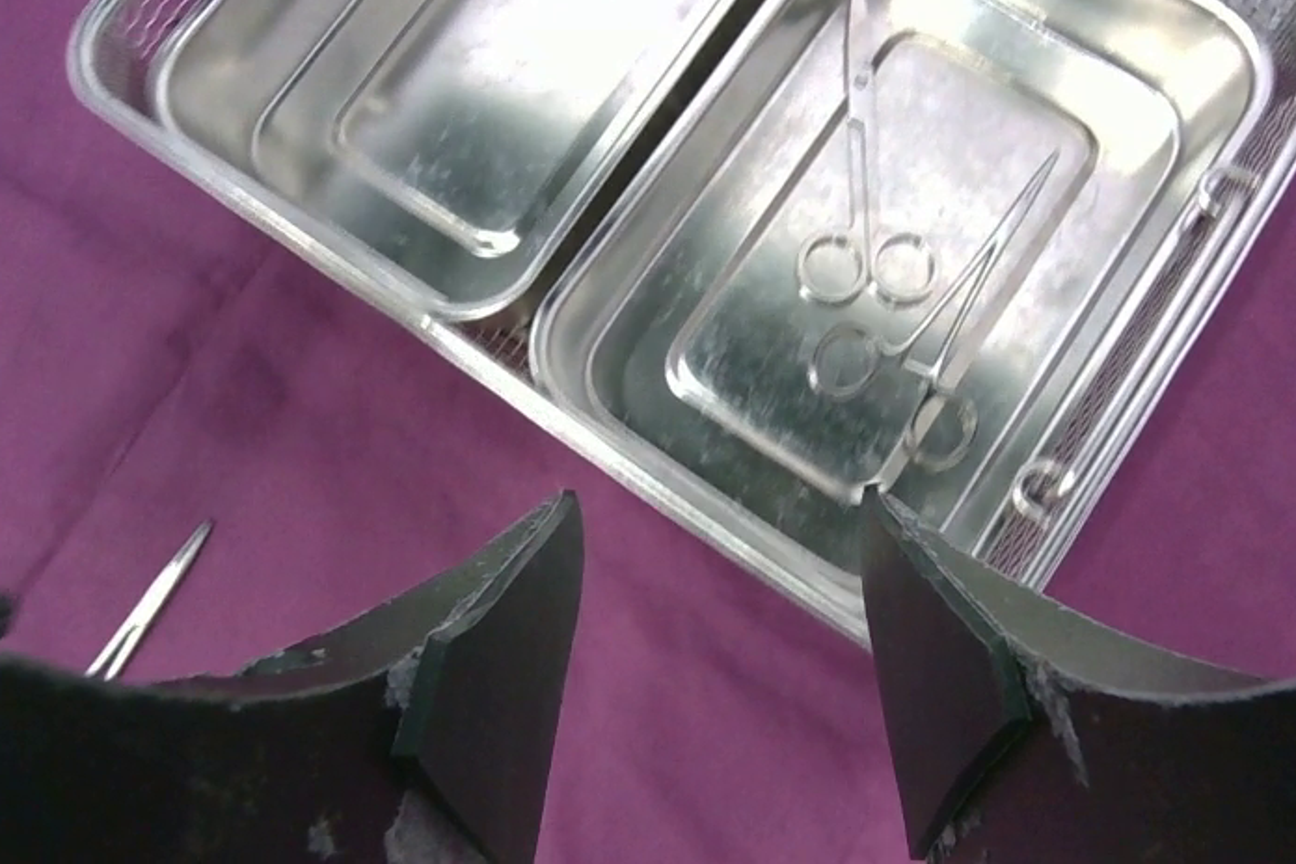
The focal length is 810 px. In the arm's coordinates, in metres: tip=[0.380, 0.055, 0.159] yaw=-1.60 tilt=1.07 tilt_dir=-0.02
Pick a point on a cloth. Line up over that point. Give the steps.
Cloth: at (181, 388)
Going straight down, the gripper lands at: (729, 532)
Error right in the image ≈ -0.214 m
Error up in the image ≈ 0.059 m
Image right, in the arm's axes = (cos(yaw), sin(yaw)) = (cos(-1.60), sin(-1.60)) = (-0.029, -1.000)
Image up, in the arm's axes = (-sin(yaw), cos(yaw)) = (1.000, -0.029)
Move = error right × image right + error up × image up = -0.214 × (-0.029, -1.000) + 0.059 × (1.000, -0.029) = (0.065, 0.212) m
Target = tip + move = (0.380, 0.055) + (0.065, 0.212) = (0.445, 0.267) m
Distance to move = √(0.065² + 0.212²) = 0.222 m
Lined up before the move (within 0.02 m)? 0.222 ≥ 0.02, so no
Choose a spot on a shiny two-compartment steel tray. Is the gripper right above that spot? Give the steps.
Shiny two-compartment steel tray: at (405, 114)
Going straight down, the gripper lands at: (729, 532)
Error right in the image ≈ -0.129 m
Error up in the image ≈ 0.166 m
Image right, in the arm's axes = (cos(yaw), sin(yaw)) = (cos(-1.60), sin(-1.60)) = (-0.029, -1.000)
Image up, in the arm's axes = (-sin(yaw), cos(yaw)) = (1.000, -0.029)
Move = error right × image right + error up × image up = -0.129 × (-0.029, -1.000) + 0.166 × (1.000, -0.029) = (0.170, 0.124) m
Target = tip + move = (0.380, 0.055) + (0.170, 0.124) = (0.550, 0.179) m
Distance to move = √(0.170² + 0.124²) = 0.210 m
Lined up (within 0.02 m)? 0.210 ≥ 0.02, so no
